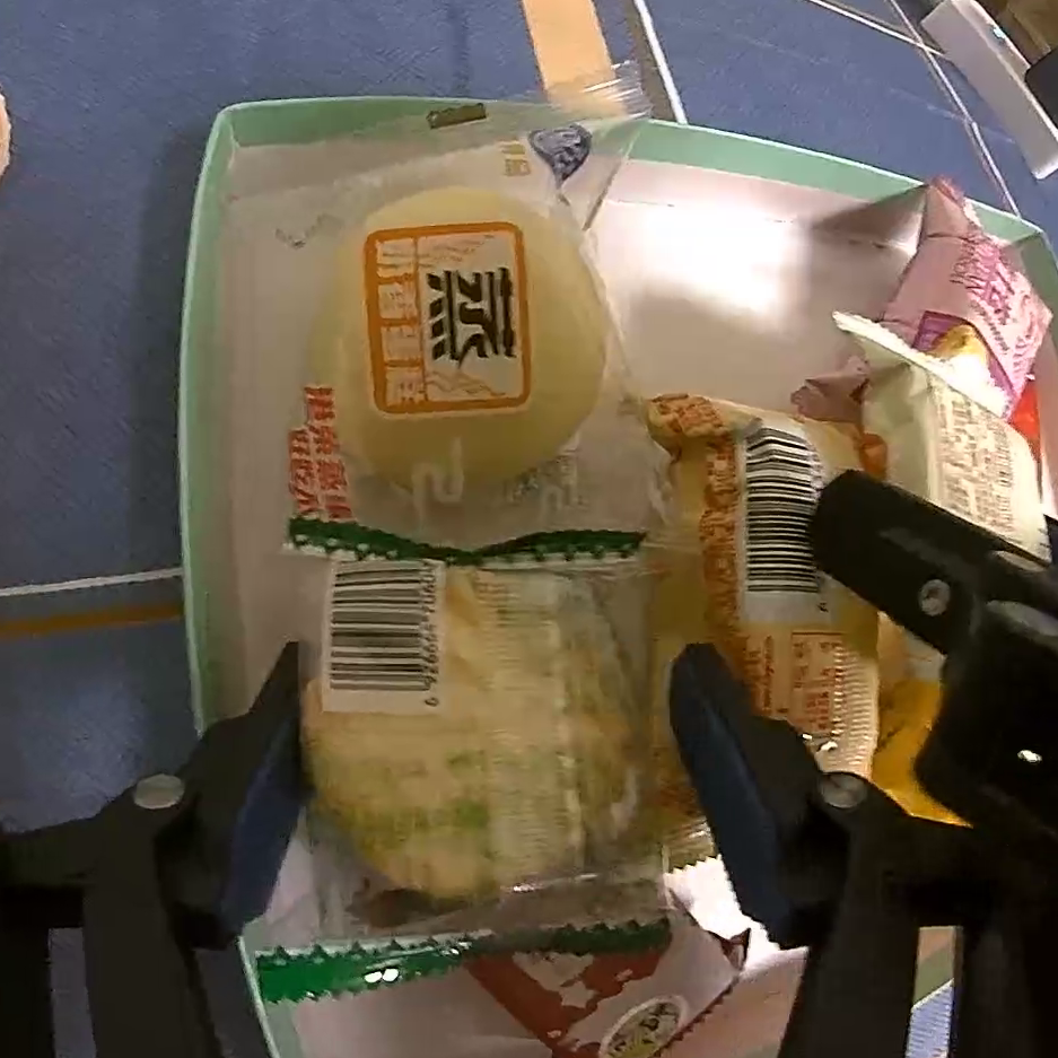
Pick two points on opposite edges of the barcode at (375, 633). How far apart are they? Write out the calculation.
Real size ~ 1.7 cm
Edge pixels: (325, 633), (436, 635)
Size in the image = sqrt((436 - 325)**2 + (635 - 633)**2) = 111 px
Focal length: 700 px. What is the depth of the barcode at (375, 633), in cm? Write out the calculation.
Depth = focal length * real size / size in the image = 700 * 1.7 / 111 = 10.7 cm
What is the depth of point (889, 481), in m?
0.121
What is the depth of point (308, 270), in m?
0.121
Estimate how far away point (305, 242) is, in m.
0.122
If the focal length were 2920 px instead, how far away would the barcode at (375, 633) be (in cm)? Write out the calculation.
Depth = focal length * real size / size in the image = 2920 * 1.7 / 111 = 44.7 cm
